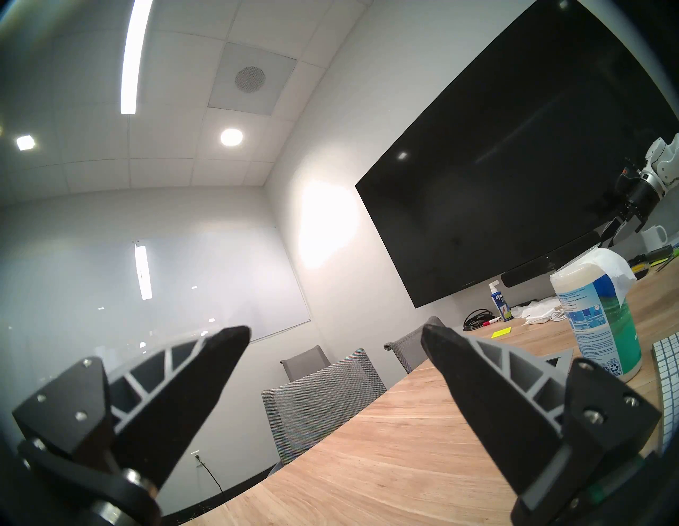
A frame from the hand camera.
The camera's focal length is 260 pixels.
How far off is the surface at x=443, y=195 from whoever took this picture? 134.5 cm
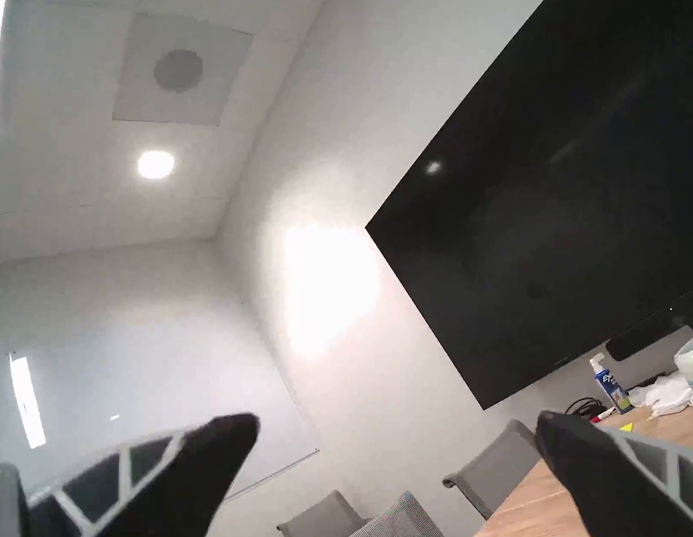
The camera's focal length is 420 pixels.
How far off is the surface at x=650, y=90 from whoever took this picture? 101.0 cm
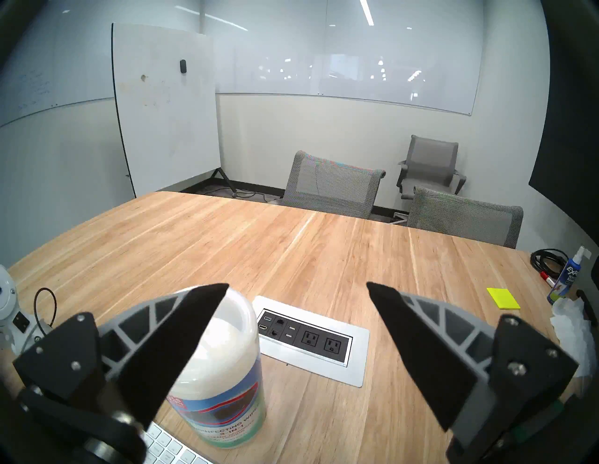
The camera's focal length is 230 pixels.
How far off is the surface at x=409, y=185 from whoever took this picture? 206.8 cm
